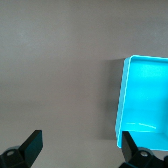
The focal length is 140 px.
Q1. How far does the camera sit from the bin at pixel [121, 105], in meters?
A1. Approx. 0.471 m

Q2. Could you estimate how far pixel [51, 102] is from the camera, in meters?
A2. Approx. 0.553 m

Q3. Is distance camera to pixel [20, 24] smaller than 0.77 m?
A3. Yes

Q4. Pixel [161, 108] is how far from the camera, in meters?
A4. Approx. 0.533 m

